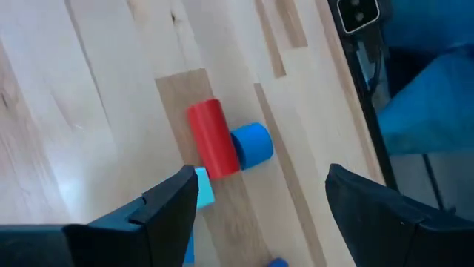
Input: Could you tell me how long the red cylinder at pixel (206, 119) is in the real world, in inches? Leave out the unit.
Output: 2.4
